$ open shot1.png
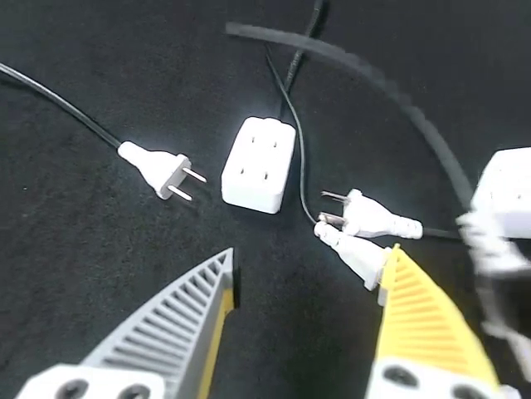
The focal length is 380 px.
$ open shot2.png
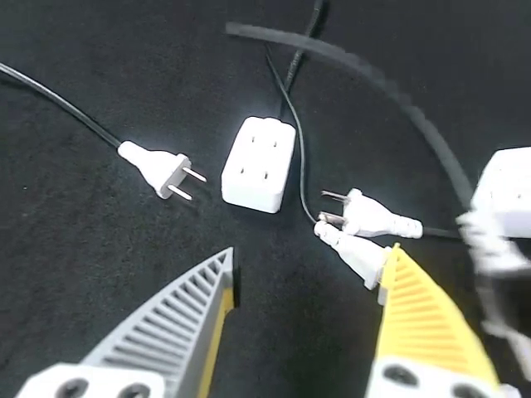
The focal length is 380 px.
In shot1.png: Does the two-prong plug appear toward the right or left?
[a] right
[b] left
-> b
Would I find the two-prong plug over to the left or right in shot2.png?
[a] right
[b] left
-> b
